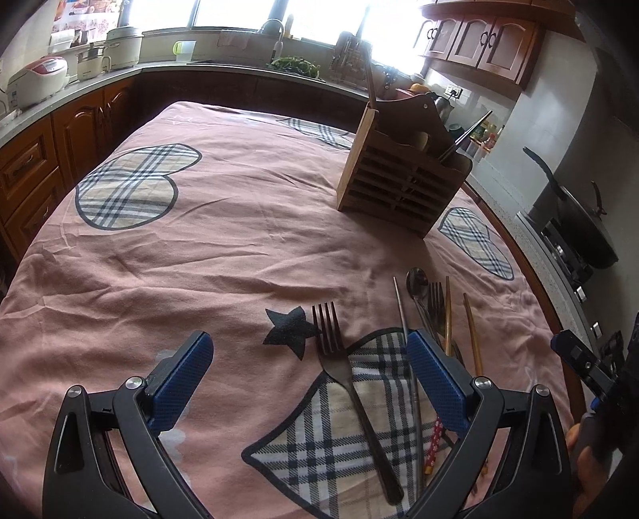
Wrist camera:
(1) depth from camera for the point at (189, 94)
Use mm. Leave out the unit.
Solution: 1012
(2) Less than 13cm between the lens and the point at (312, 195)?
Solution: No.
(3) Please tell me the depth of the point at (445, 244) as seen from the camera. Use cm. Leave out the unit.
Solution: 35
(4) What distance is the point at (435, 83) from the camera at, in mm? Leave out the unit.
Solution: 1421
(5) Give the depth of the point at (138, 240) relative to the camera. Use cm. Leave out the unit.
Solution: 19
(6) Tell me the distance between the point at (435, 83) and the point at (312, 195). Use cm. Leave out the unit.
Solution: 204
